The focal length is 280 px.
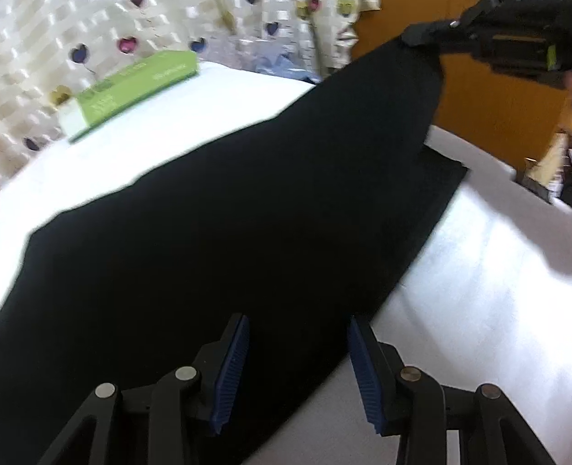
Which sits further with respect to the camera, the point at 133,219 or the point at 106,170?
the point at 106,170

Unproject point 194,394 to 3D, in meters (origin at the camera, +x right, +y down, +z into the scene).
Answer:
(-0.027, 0.046, 0.068)

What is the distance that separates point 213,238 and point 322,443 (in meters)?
0.119

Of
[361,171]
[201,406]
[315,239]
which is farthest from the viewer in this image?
[361,171]

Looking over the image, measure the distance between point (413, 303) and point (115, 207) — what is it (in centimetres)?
20.5

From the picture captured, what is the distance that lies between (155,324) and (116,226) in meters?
0.084

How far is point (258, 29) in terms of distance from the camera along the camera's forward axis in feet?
2.010

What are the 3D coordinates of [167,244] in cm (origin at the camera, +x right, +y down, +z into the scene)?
(-7.0, 0.6, 15.5)

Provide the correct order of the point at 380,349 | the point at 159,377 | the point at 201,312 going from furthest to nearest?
the point at 201,312
the point at 159,377
the point at 380,349

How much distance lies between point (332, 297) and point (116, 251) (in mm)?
133

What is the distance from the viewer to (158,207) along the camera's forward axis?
0.575 ft

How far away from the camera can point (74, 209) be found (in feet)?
0.602

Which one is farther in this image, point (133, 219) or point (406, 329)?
point (133, 219)

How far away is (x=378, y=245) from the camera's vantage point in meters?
0.148

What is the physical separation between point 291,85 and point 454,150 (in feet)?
0.687

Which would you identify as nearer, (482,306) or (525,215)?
(482,306)

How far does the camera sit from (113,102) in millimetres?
319

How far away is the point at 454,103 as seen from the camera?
26.33 inches

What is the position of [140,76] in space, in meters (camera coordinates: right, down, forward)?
(-0.220, -0.237, 0.331)

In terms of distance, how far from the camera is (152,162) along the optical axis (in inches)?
9.09

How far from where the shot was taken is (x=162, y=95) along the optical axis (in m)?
0.355

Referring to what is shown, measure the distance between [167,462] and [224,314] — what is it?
8.7 cm

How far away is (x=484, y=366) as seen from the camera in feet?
0.326
